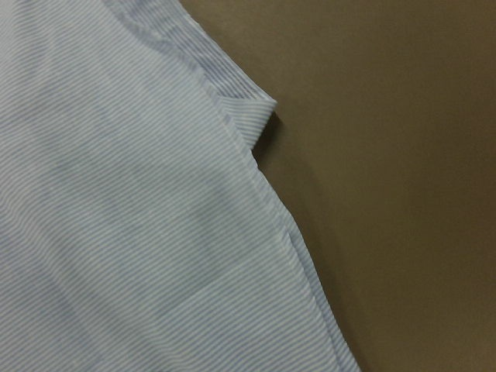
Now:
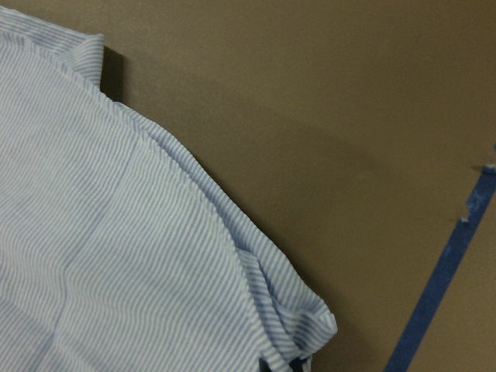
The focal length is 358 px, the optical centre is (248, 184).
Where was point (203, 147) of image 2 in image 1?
[324, 252]
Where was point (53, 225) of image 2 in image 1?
[156, 268]
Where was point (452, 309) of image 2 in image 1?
out of view
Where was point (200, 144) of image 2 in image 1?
[323, 248]
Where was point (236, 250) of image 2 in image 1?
out of view
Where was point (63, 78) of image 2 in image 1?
[223, 128]
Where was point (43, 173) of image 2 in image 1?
[164, 211]
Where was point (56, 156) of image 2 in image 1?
[184, 202]
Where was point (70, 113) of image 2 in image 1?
[215, 166]
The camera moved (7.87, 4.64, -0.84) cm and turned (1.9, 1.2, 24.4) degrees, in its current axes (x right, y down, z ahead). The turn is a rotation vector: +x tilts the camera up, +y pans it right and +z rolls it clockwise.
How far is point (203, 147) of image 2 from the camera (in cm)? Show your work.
Match in image 1: (324, 252)
Lens distortion: small
With the camera's turn undone = (324, 252) rotated by (-1.9, -1.2, -24.4) degrees = (341, 228)
Parallax in x = 341 - 203 = 138 px
Pixels from centre = 341 - 248 = 93 px
Depth = (focal length * move right - pixels from centre * move ahead) / parallax = (358 * 7.87 - 93 * (-0.84)) / 138 = (2817.46 - (-78.12)) / 138 = 2895.58 / 138 = 21.0 cm
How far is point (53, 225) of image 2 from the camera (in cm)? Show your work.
Match in image 1: (156, 268)
Lens distortion: small
With the camera's turn undone = (156, 268) rotated by (-1.9, -1.2, -24.4) degrees = (193, 313)
Parallax in x = 193 - 53 = 140 px
Pixels from centre = 193 - 248 = -55 px
Depth = (focal length * move right - pixels from centre * move ahead) / parallax = (358 * 7.87 - (-55) * (-0.84)) / 140 = (2817.46 - 46.2) / 140 = 2771.26 / 140 = 19.8 cm
